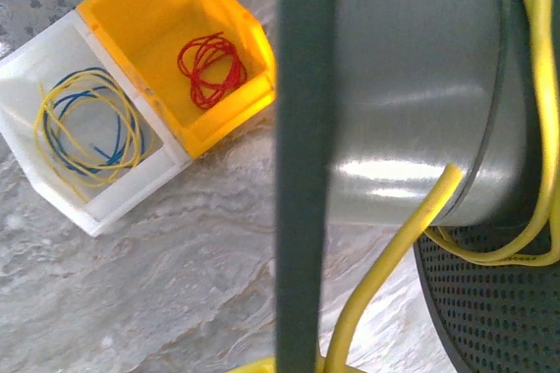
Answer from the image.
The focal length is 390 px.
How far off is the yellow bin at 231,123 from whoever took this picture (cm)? 37.4 centimeters
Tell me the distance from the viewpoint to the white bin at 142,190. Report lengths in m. 0.364 meters
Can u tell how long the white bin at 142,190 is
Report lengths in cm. 18.9 centimeters
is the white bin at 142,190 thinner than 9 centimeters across no
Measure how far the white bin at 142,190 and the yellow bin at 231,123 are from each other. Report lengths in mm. 106 millimeters
